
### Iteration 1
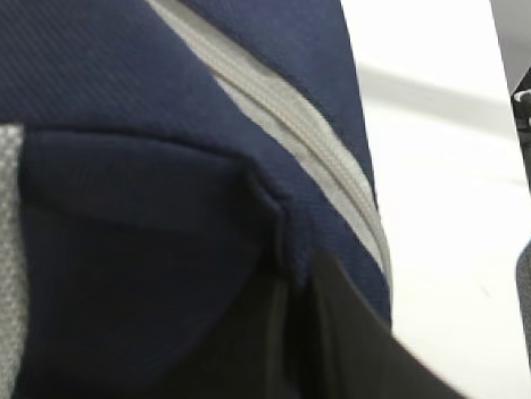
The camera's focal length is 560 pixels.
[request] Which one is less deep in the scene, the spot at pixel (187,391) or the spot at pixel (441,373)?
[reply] Looks like the spot at pixel (187,391).
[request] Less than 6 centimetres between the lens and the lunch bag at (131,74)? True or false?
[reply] false
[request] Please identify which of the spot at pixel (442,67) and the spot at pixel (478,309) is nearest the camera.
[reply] Closer: the spot at pixel (478,309)

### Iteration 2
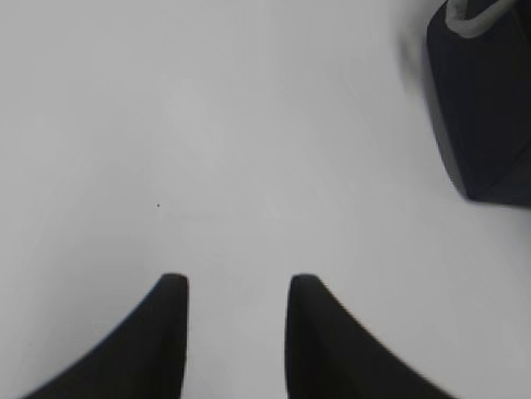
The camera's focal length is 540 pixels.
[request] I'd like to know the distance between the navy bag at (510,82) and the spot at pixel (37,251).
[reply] Somewhere around 35.9 centimetres.
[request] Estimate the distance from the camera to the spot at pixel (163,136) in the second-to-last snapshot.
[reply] The depth is 9.7 centimetres.
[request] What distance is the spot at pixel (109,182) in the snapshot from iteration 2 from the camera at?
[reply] Depth: 40.8 centimetres.
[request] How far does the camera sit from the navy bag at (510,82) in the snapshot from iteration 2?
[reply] 40.2 centimetres or so.
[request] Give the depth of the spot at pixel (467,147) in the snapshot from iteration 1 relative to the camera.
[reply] I'd say 43.8 centimetres.
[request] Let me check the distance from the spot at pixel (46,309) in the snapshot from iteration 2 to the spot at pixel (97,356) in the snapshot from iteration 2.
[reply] That's roughly 29.3 centimetres.
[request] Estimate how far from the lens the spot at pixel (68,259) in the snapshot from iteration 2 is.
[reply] Estimated at 36.7 centimetres.
